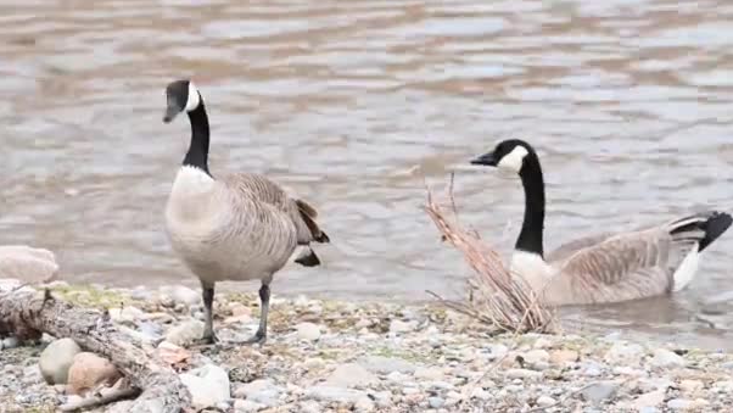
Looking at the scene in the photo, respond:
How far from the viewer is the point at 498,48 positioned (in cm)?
3484

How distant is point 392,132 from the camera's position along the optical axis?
29234 mm

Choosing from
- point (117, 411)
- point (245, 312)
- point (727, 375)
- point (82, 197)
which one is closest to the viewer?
point (117, 411)

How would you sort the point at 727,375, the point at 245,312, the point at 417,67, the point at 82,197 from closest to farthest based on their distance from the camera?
the point at 727,375 < the point at 245,312 < the point at 82,197 < the point at 417,67

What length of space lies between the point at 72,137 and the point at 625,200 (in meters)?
6.16

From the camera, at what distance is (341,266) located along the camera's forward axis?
2258 centimetres

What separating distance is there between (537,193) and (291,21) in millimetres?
15886

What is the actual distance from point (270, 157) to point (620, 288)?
5673mm

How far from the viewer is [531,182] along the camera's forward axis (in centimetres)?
2262

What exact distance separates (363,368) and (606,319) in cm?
822

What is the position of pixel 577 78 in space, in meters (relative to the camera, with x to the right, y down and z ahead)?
(2.06, -1.25, 32.50)

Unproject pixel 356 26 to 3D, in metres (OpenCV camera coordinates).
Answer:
(-0.12, -2.03, 37.50)

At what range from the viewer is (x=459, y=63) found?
111 feet

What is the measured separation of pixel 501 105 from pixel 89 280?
369 inches

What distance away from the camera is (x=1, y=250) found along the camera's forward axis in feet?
71.2

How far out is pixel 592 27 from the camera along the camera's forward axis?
36843 mm

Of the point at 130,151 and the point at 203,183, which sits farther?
the point at 130,151

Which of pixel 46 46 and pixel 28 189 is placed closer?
pixel 28 189

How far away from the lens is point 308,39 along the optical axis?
36343mm

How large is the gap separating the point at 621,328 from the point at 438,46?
14.6 meters

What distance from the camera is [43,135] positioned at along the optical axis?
29531 millimetres

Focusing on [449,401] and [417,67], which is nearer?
[449,401]

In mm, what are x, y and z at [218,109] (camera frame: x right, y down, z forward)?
(-1381, -909, 31047)
